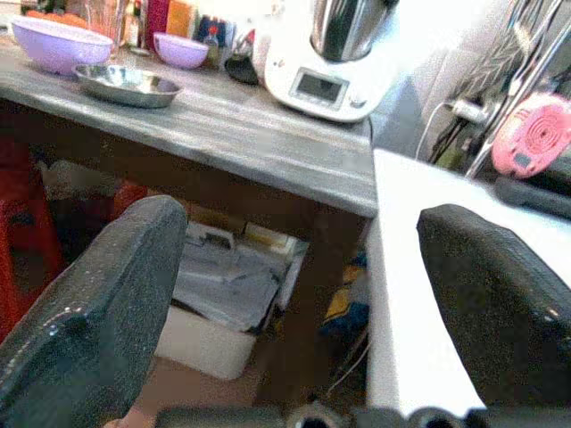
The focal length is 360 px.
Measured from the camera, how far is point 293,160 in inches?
20.30

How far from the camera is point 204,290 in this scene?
2.981 ft

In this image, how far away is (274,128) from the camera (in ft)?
2.13

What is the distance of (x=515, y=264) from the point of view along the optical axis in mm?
69

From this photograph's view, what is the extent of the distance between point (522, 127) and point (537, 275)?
704 mm

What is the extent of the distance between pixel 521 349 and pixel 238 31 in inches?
43.68

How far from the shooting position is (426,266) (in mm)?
103

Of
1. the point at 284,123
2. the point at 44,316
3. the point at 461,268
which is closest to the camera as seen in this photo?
the point at 44,316

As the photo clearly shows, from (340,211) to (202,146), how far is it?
19.6cm

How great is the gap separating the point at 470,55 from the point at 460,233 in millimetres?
1103

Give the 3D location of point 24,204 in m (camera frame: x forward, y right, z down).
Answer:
(0.839, -0.605, -0.007)

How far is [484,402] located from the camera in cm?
7.7

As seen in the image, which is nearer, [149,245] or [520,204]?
[149,245]

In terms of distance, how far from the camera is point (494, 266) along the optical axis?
7.1 cm

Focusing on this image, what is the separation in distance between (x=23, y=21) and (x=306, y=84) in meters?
0.52

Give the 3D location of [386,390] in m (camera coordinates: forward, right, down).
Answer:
(0.215, 0.061, 0.109)

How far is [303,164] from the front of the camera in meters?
0.52

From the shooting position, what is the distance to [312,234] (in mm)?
499

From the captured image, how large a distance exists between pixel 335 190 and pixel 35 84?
1.479 ft

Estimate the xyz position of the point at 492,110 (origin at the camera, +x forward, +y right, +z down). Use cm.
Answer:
(77.6, 44.6, -21.0)

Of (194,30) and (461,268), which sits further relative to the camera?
(194,30)

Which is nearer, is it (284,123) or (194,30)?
(284,123)

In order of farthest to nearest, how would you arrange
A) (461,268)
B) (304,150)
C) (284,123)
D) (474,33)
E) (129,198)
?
(129,198) > (474,33) > (284,123) > (304,150) > (461,268)
